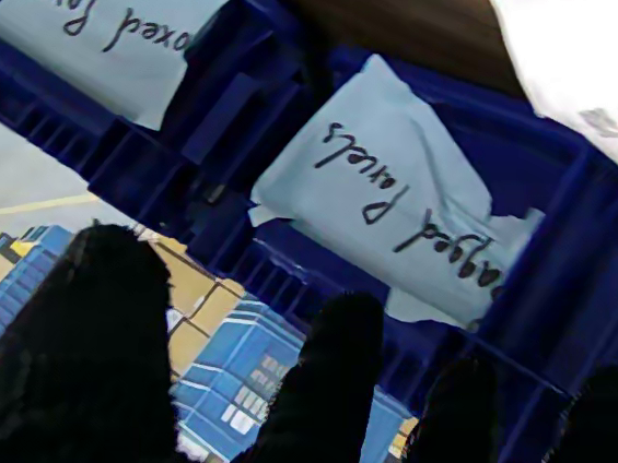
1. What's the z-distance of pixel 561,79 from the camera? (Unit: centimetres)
17.5 centimetres.
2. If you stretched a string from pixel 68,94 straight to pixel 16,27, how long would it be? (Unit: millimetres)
58 millimetres.
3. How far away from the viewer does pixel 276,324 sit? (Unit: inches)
23.0 inches.
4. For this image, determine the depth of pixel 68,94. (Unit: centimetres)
32.9 centimetres.
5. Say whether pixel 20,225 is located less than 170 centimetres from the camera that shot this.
Yes.
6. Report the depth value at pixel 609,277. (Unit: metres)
0.194 metres.
